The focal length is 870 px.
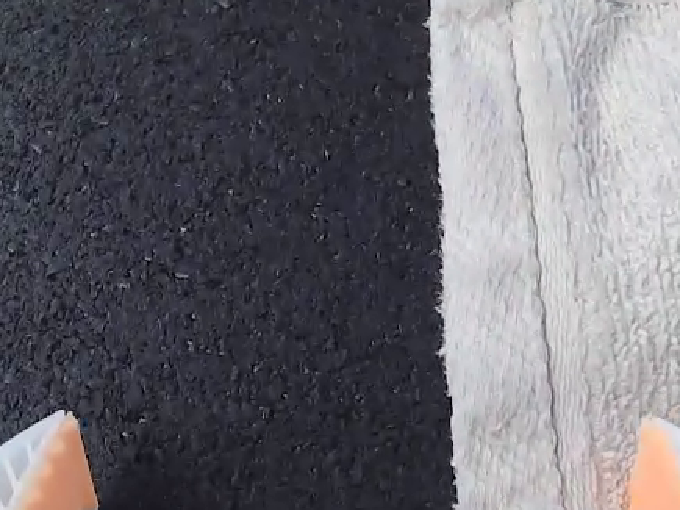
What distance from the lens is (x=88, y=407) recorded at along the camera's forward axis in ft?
0.380

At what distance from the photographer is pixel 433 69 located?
131 mm

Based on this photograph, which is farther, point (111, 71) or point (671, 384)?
point (111, 71)

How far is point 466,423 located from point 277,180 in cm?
4.4

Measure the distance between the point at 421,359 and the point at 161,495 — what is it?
0.132ft

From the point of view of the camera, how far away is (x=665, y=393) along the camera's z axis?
0.367ft

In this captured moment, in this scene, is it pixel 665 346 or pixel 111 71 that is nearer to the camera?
pixel 665 346

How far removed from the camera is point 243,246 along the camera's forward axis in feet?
0.404

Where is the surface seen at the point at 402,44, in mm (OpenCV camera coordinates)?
(10, -33, 133)

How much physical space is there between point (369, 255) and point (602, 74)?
4.8 centimetres

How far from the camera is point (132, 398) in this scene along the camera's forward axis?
4.57 inches

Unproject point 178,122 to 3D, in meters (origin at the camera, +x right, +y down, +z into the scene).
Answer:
(-0.025, -0.021, 0.130)

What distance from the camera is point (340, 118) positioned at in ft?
0.424

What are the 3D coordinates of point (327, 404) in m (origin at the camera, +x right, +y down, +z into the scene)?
(-0.002, 0.020, 0.115)

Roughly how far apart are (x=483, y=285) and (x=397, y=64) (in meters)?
0.038

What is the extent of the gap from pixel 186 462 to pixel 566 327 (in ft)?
0.182

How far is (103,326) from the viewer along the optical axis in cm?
12.0

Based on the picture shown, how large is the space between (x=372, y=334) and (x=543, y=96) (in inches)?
1.80

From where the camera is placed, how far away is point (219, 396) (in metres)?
0.116

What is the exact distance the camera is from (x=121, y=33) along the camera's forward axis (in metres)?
0.137
